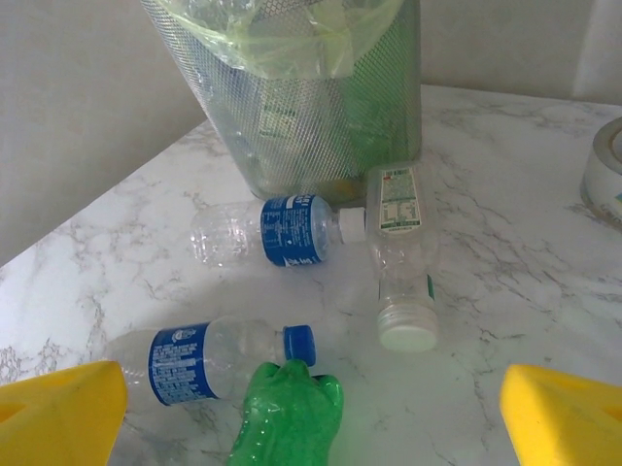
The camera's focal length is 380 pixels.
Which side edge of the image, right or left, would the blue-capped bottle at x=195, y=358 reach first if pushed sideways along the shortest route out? Left.
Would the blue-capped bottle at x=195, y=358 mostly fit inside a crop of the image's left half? Yes.
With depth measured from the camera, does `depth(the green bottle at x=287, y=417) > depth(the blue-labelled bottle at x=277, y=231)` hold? No.
